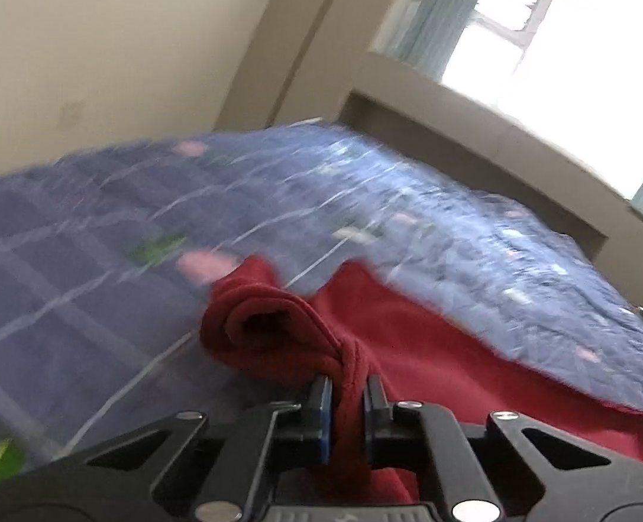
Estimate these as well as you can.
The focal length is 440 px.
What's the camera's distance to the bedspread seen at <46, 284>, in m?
0.217 m
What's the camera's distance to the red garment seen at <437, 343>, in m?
0.307 m
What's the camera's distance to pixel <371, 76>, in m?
1.815 m
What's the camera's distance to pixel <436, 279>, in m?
0.518 m
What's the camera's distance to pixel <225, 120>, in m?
2.036 m
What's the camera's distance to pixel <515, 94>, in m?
2.182 m
